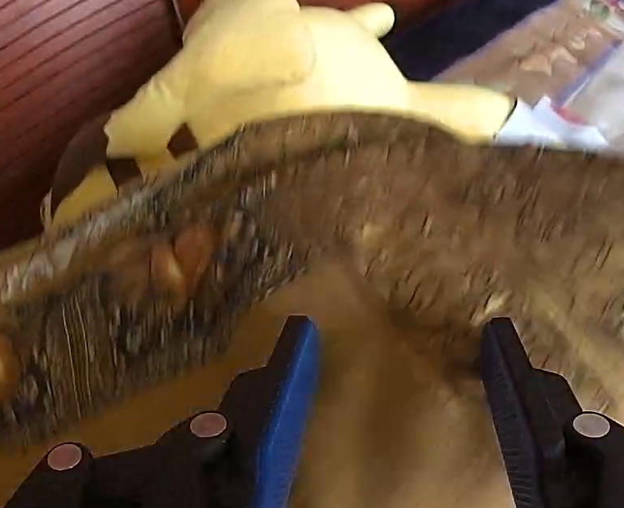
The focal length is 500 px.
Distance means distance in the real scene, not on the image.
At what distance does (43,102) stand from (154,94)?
0.354 m

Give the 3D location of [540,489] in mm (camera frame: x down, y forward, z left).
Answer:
(39, 69, -35)

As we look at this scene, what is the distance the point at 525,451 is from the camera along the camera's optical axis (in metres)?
0.077

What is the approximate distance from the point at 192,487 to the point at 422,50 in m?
0.635

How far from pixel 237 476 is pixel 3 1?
26.09 inches

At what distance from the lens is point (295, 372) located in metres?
0.102

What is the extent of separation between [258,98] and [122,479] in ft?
1.108

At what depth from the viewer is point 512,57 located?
0.584m

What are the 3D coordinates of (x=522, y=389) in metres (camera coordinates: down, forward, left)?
(0.027, 0.087, -0.039)

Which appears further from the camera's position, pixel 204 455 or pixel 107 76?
pixel 107 76

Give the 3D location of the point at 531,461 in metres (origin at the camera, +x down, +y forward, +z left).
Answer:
(0.036, 0.074, -0.036)

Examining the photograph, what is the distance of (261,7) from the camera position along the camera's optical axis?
0.334m

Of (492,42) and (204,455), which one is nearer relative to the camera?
(204,455)

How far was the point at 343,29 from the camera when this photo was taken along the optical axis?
1.276 feet

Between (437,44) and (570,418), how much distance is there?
2.062ft

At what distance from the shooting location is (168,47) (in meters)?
0.669

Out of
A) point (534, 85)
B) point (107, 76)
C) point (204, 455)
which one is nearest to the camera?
point (204, 455)

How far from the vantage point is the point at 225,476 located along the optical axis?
0.250ft

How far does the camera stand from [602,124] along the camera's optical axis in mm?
511

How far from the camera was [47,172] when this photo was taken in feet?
2.187

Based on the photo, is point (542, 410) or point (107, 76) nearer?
point (542, 410)

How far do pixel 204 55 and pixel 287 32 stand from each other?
6.6cm

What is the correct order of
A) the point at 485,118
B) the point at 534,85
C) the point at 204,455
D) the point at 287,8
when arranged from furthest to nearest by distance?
1. the point at 534,85
2. the point at 485,118
3. the point at 287,8
4. the point at 204,455
